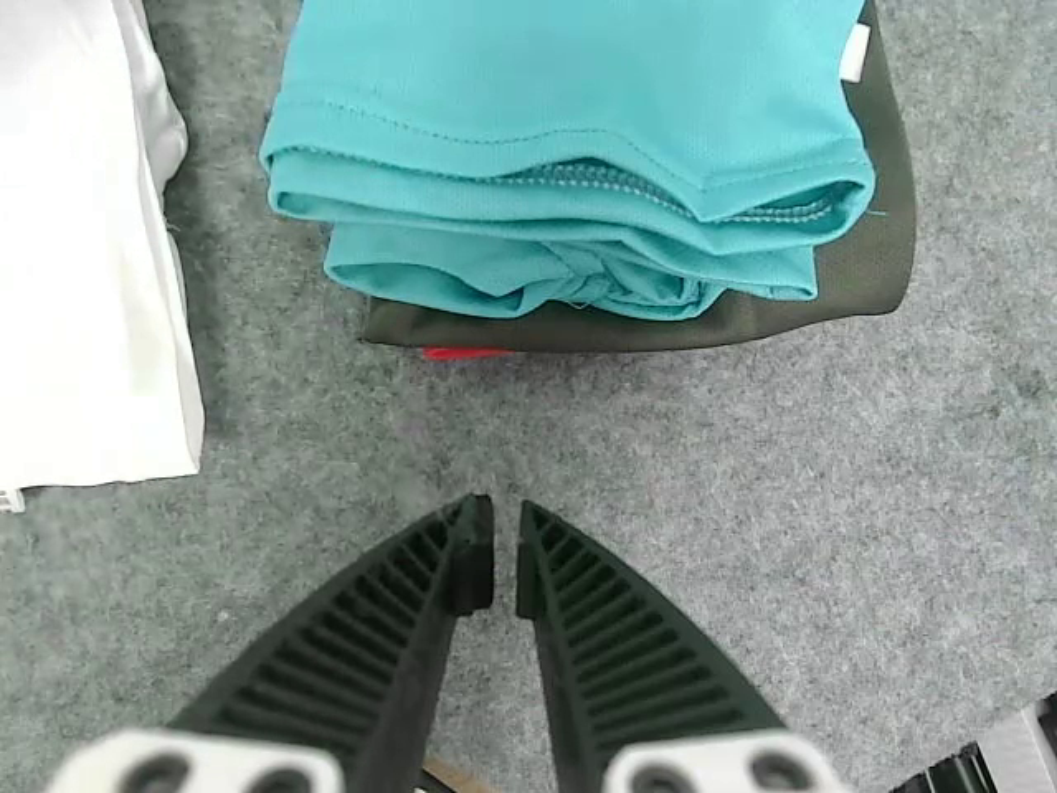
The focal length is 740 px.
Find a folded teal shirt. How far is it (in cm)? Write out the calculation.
Pixel: (562, 98)
Endpoints: (261, 160), (869, 160)
Apparent size = 869 − 261 = 608 px
Physical size ≈ 14.3 cm
Depth = focal length × physical size ÷ apparent size = 740 × 14.3 ÷ 608 = 17.4 cm
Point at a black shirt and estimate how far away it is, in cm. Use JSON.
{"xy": [661, 331], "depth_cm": 21.2}
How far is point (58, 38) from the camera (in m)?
0.200
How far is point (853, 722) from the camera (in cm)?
24.7
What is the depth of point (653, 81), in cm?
18.4
